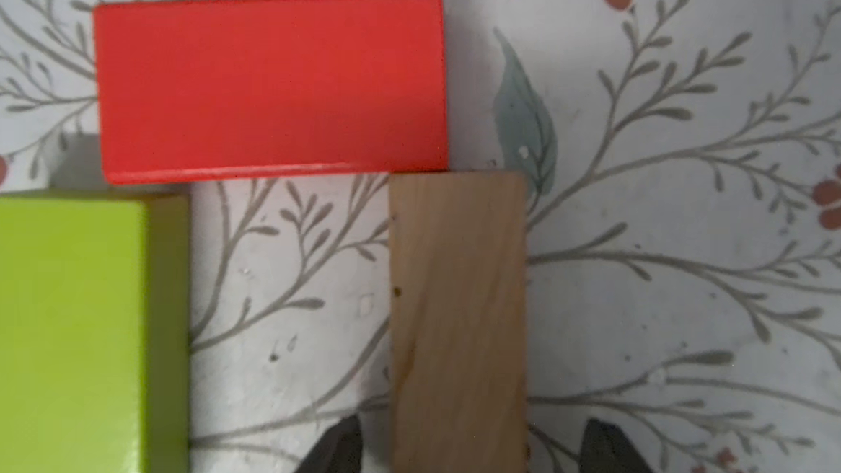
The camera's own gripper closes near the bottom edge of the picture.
(1) With a tolerance of 3 cm, is the gripper pointed at the red block at (270, 87)?
Solution: no
(2) How far should I advance the hand so its fingertips are level with the red block at (270, 87) in centimeters?
Solution: approx. 1.8 cm
(3) Tell me the horizontal and vertical moves to align the end effector with the lime green block at (68, 372). (in centimeters)
Solution: 7.3 cm left, 2.0 cm up
(4) Estimate the gripper-frame move that brings the fingertips to the tan wooden block at (459, 387). (in centimeters)
Solution: 0.4 cm left, 1.8 cm up, 0.2 cm back
(5) what is distance of the lime green block at (68, 372) to the camera
(in centimeters)
Solution: approx. 8.6 cm
